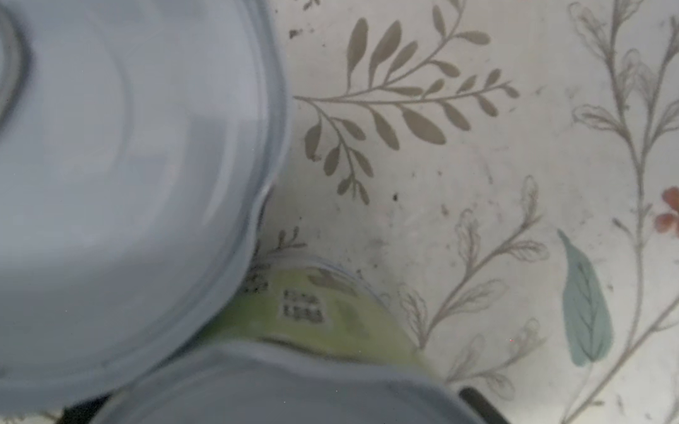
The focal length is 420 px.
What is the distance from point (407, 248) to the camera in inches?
4.85

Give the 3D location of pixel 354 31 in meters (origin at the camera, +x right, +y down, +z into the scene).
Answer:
(0.004, -0.047, 0.116)

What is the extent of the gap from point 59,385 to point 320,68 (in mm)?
91

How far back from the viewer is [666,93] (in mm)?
130

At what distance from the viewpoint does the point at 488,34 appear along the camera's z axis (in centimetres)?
12.2

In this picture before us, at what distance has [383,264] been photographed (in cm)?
12.3

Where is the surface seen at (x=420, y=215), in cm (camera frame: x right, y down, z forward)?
(2.1, 0.0, 12.3)

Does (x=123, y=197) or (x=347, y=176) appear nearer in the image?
(x=123, y=197)

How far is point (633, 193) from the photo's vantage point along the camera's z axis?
5.15 inches

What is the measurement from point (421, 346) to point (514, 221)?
42mm

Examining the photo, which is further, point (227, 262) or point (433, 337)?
point (433, 337)

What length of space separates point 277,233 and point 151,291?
0.198 ft

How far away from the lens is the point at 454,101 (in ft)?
0.399

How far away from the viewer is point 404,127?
4.74 inches

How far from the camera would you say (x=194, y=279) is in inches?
2.33

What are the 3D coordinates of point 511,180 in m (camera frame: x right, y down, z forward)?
(0.047, -0.009, 0.126)

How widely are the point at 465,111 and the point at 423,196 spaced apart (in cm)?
2.5

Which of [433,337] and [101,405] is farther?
[433,337]

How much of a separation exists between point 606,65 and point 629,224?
4.2 centimetres

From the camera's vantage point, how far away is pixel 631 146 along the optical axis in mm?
130

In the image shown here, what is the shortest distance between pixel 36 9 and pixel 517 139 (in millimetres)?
117
